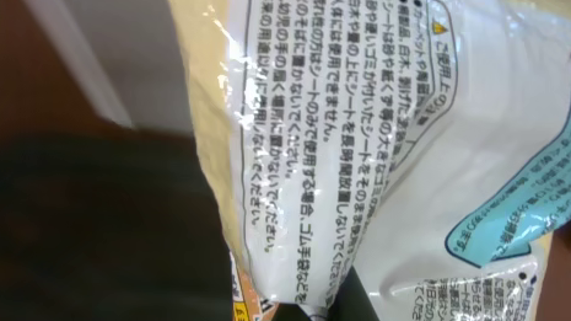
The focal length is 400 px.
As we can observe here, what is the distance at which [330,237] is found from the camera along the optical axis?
81 millimetres

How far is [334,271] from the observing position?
0.265 ft

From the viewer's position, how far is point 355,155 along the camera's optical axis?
0.08 m

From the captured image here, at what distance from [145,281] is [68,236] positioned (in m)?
0.13

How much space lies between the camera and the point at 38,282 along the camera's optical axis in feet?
1.75

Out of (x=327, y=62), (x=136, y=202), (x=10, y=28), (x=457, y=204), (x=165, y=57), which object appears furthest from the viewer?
(x=136, y=202)

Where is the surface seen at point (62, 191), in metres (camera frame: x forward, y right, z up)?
(0.616, -0.322, -0.044)

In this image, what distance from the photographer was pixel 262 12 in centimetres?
8.0

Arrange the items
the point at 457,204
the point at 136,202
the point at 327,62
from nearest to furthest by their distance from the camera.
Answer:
the point at 327,62
the point at 457,204
the point at 136,202

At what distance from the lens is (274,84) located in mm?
81

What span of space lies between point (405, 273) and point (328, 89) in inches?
2.52

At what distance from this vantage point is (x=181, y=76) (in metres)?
0.62

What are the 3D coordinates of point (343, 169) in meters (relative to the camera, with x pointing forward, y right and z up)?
(0.081, 0.012, -0.002)

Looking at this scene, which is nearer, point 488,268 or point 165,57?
point 488,268

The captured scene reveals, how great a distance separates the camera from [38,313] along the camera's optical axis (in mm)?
509

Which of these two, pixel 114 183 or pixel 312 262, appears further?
pixel 114 183

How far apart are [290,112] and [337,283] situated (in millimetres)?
36

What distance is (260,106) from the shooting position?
0.267 ft

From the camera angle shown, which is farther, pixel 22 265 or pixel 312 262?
pixel 22 265

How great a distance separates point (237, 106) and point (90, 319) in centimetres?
51.9

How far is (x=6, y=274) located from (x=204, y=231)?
237 millimetres

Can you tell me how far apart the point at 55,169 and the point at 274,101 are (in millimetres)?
620

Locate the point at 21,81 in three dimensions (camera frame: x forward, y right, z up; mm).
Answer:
(535, -331, 100)
